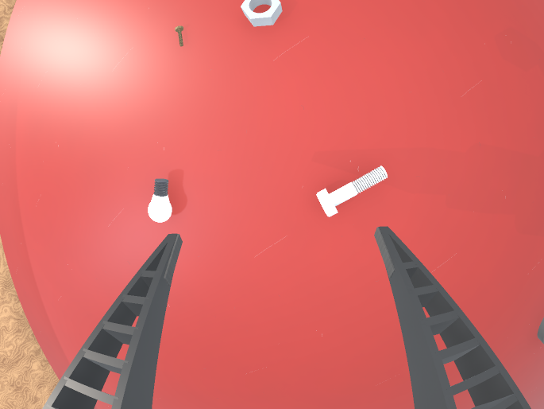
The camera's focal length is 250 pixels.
How much distance separates the camera from the bolt at [349, 190]?
(1) 55.0 cm
(2) 16.3 cm
(3) 101.1 cm
(4) 29.9 cm
=> 2
Which is the more faraway one, point [414, 215] or point [239, 286]?
(1) point [414, 215]
(2) point [239, 286]
=> 2
distance from camera to the bulb at [160, 202]?
(1) 132.1 cm
(2) 18.0 cm
(3) 35.0 cm
(4) 68.0 cm
=> 2
How far back from the lens is the nut at [262, 0]?
(1) 14.5 cm
(2) 4.4 cm
(3) 9.7 cm
(4) 6.5 cm
=> 1
Does point [62, 227] sit beyond the 55 cm mark from the camera?
(1) Yes
(2) No
=> 2
